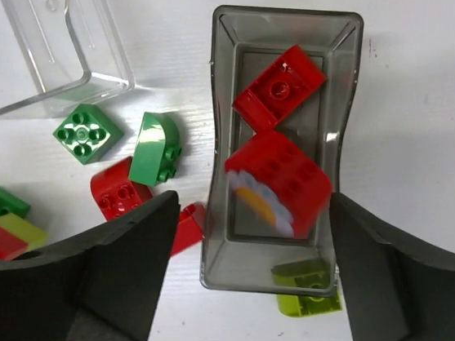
the smoky grey container at column 287, row 13 offset from the jaw tips along pointing direction: 8.7 centimetres
fingertips to the red lego at column 278, row 87 along approach axis: 9.0 centimetres
hand lateral shift for the smoky grey container at column 287, row 13: 1.7 centimetres right
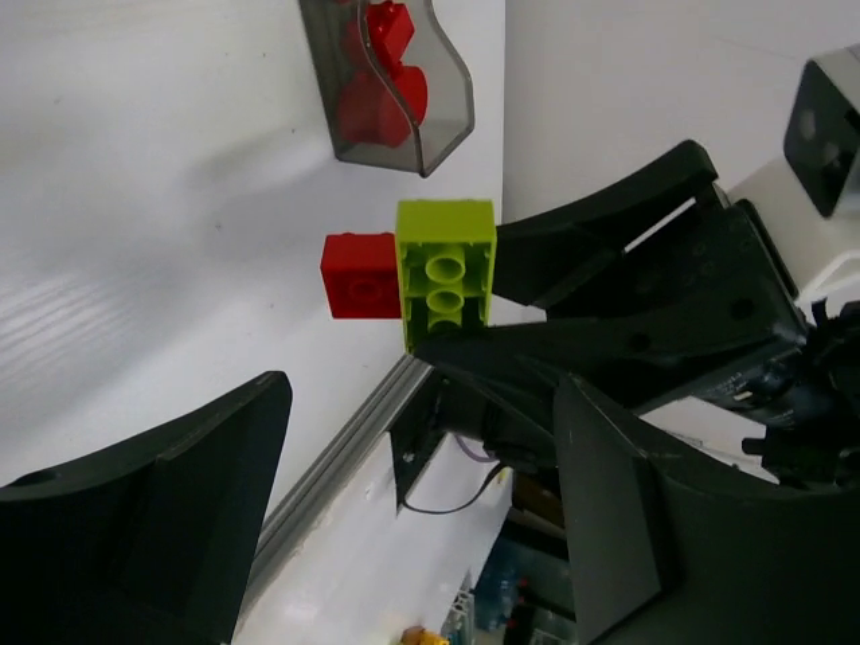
the reddish tray at column 438, row 128 offset from the jaw tips along pointing direction: 24.4 centimetres
hand lateral shift for the reddish tray at column 438, row 128: 1.0 centimetres right
